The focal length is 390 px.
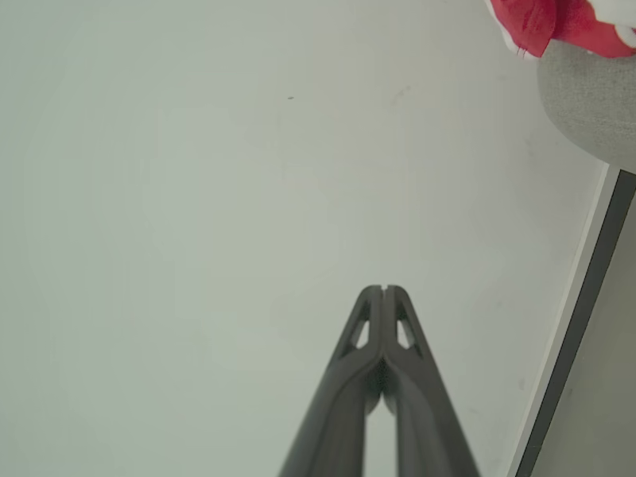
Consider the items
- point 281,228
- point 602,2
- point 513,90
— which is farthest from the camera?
point 281,228

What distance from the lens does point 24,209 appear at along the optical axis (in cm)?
73.8

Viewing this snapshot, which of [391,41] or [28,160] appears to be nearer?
[391,41]

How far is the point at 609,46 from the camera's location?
20.4cm

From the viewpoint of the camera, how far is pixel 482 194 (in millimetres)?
629

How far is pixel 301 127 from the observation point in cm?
63.6

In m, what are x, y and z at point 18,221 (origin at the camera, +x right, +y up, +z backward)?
(-0.512, 0.027, -0.747)

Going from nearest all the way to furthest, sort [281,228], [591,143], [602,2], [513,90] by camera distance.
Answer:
[602,2] < [591,143] < [513,90] < [281,228]

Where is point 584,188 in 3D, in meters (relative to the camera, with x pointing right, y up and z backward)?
(0.456, 0.091, -0.602)

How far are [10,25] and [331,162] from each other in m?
0.503

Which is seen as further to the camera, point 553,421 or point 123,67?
point 553,421

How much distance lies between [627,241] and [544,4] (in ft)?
1.959

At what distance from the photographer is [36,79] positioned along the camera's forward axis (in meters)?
0.666

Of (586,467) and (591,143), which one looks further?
(586,467)

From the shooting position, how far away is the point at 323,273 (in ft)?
2.338

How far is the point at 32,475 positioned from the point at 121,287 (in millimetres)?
610

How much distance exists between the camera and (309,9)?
1.912ft

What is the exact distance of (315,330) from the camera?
75.2 cm

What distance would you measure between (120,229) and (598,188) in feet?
2.731

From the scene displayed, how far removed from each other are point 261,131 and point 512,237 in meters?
0.462

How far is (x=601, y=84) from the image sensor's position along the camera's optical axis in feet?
0.795

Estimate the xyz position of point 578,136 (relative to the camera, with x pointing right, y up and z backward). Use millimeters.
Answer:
(222, 90, -304)

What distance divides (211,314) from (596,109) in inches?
27.34
